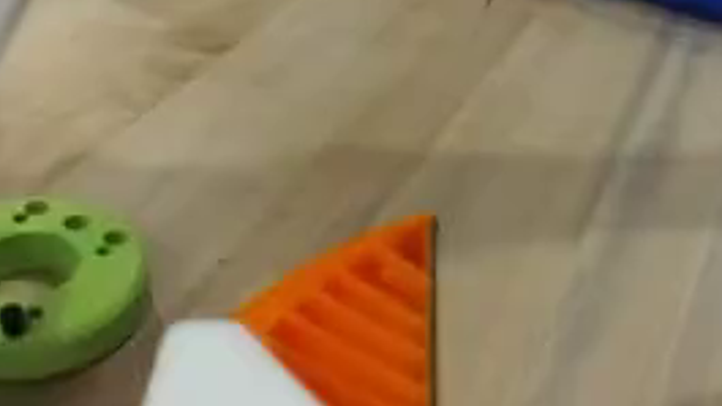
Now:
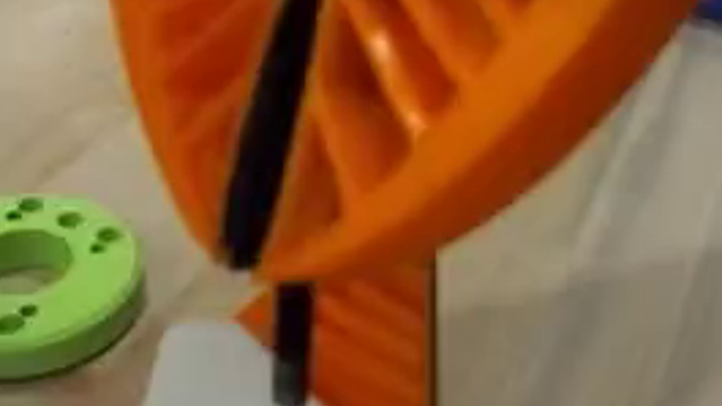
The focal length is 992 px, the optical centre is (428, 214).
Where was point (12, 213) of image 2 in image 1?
[18, 216]
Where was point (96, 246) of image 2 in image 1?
[102, 248]
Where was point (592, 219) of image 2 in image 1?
[596, 221]
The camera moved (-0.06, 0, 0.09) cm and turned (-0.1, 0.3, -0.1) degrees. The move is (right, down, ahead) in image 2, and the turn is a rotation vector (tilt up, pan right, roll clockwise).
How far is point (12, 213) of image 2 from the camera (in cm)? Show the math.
In image 1: (18, 216)
Lens distortion: small
With the camera's turn undone = (18, 216) rotated by (0.1, -0.3, 0.1) degrees = (12, 214)
Parallax in y = 214 - 213 = 1 px, too small to triangulate
Depth by eye ≈ 39.8 cm
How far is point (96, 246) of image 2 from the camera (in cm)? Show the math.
In image 1: (102, 248)
Lens distortion: small
With the camera's turn undone = (102, 248) rotated by (0.1, -0.3, 0.1) degrees = (96, 246)
Parallax in x = 96 - 96 = 0 px, too small to triangulate
Depth by eye ≈ 39.0 cm
